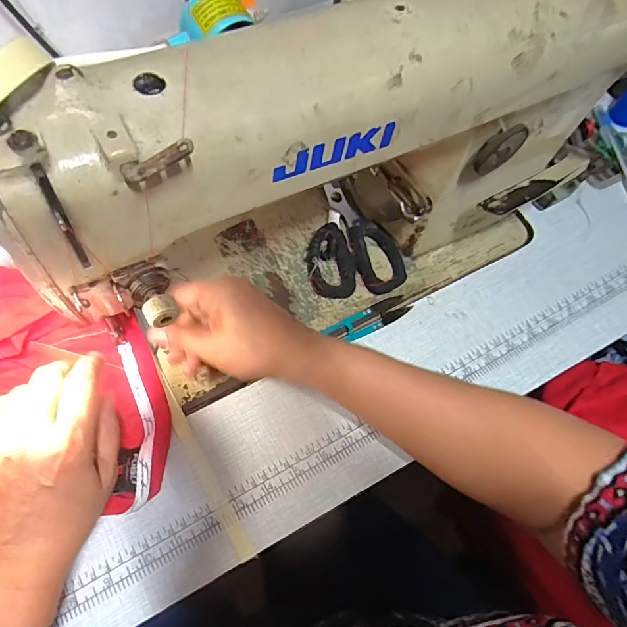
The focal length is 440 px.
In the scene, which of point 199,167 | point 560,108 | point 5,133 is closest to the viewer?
point 5,133

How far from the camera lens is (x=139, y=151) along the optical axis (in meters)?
0.182

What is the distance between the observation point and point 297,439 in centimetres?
35.0

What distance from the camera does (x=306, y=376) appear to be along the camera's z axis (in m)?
0.308

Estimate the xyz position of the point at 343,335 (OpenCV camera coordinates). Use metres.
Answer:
(0.023, 0.021, 0.400)

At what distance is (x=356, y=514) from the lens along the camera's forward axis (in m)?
0.513

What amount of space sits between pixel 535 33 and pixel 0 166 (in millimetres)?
289

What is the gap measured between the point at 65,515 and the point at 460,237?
41.2cm

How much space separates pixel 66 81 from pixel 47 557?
9.52 inches

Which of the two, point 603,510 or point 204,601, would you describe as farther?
point 204,601

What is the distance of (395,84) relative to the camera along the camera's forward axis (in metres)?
0.241

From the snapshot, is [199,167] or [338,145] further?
[338,145]

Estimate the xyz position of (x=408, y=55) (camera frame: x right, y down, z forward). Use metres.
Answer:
(0.045, -0.130, 0.242)

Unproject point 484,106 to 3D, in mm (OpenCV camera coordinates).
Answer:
(98, -121, 289)

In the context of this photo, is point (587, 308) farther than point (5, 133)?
Yes

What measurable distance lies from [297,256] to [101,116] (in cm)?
26.1

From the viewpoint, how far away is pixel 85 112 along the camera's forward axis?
176 millimetres

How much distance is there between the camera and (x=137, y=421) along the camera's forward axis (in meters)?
0.325

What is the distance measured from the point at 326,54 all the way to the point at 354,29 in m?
0.025

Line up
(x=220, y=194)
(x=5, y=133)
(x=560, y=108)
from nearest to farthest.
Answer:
(x=5, y=133)
(x=220, y=194)
(x=560, y=108)

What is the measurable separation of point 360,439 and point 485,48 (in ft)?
0.882

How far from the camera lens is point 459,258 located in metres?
0.458

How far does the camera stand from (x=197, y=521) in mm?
308
